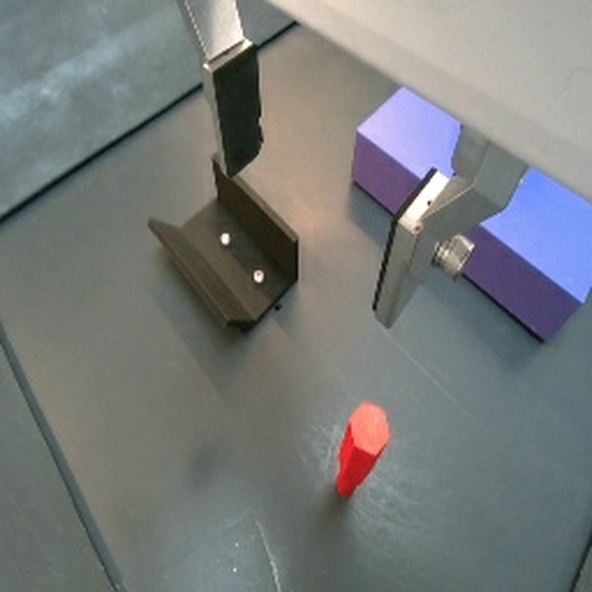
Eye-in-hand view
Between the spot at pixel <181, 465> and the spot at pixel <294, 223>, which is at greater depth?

The spot at pixel <294, 223>

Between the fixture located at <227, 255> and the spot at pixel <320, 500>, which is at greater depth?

The fixture located at <227, 255>

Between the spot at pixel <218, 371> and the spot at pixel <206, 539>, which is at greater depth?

The spot at pixel <218, 371>

